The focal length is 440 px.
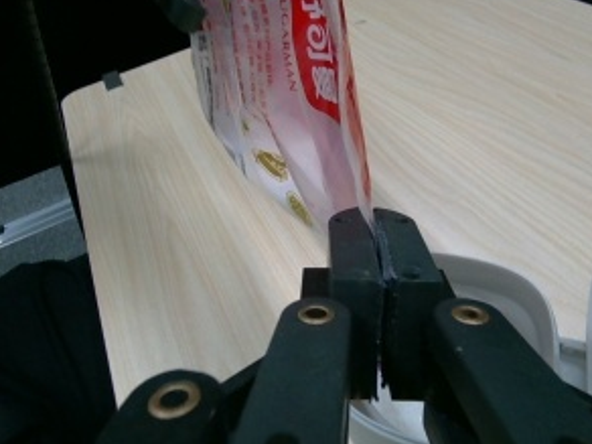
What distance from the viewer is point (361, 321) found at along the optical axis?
0.269 feet

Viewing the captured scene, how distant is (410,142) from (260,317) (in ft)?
0.662

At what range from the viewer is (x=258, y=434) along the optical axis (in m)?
0.051

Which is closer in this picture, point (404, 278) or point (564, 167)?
point (404, 278)

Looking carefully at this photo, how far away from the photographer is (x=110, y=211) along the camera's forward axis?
39.9 centimetres

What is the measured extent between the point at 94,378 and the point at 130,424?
0.381 metres

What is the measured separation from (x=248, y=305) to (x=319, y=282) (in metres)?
0.219

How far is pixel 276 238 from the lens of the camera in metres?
0.339

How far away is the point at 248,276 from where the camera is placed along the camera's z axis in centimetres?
32.0

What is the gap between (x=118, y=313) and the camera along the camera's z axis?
0.322 m

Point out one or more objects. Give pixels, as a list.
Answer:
- pouch (290, 86)

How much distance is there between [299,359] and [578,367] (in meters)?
0.124

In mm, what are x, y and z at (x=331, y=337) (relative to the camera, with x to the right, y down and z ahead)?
(6, 18, 68)

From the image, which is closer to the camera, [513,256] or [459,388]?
[459,388]

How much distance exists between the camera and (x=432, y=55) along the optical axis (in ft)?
1.547

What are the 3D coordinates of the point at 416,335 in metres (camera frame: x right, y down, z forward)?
(0.022, 0.021, 0.080)

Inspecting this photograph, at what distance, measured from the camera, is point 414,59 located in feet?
1.549

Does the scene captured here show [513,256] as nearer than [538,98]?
Yes
